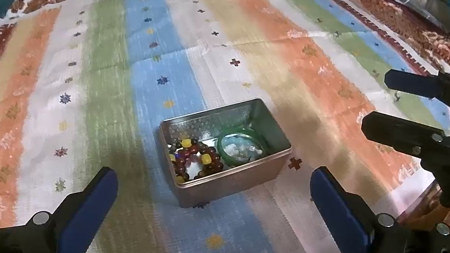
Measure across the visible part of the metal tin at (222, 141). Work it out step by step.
Physical span ≈ 11.0 cm
Opposite edges: (214, 108), (236, 192)
Span in the image = √((236 - 214)² + (192 - 108)²) = 87 px
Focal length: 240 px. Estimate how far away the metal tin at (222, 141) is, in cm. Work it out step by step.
Distance = focal length × physical span / span in the image = 240 × 11.0 / 87 = 30.3 cm
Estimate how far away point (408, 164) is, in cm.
30.9
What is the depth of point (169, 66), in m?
0.45
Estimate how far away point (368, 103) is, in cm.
40.6
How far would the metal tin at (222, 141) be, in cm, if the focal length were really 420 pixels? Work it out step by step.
Distance = focal length × physical span / span in the image = 420 × 11.0 / 87 = 53.1 cm
